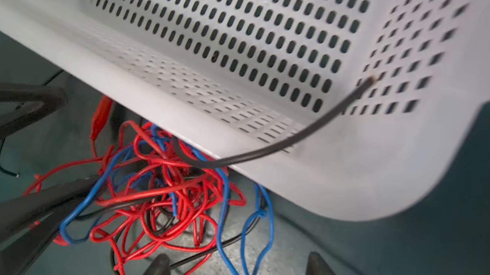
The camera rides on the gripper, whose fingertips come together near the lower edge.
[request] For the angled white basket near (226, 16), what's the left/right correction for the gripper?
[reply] left: 7 millimetres
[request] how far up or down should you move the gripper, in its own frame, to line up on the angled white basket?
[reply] up: 68 millimetres
